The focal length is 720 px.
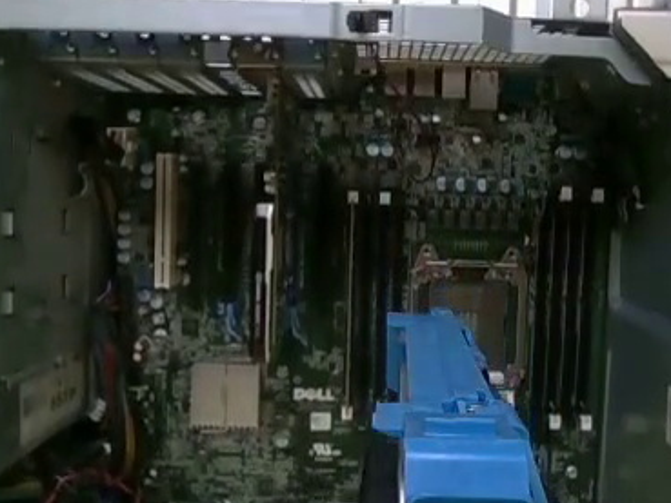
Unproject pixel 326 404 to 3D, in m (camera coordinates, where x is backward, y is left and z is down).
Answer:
(-0.479, 0.005, 0.101)

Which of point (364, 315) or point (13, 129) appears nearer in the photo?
point (13, 129)

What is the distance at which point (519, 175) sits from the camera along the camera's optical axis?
465 millimetres

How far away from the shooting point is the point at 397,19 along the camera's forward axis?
1.029 ft

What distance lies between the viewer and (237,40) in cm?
33.0

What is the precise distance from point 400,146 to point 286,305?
0.417ft

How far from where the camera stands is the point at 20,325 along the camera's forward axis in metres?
0.374

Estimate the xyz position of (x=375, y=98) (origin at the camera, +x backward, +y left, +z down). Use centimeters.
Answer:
(-46.3, -2.6, -9.8)

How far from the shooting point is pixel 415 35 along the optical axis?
0.315 m

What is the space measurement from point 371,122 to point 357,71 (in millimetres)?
40

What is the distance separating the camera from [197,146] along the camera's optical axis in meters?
0.475

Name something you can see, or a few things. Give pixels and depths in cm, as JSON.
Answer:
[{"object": "disk", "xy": [460, 482], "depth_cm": 10.2}]

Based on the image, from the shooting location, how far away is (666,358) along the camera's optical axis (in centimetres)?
36.4

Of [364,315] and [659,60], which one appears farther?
[364,315]

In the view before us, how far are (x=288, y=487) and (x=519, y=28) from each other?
12.92 inches

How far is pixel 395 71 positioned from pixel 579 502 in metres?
0.312

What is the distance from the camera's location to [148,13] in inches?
12.47

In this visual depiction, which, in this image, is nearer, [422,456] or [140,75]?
[422,456]
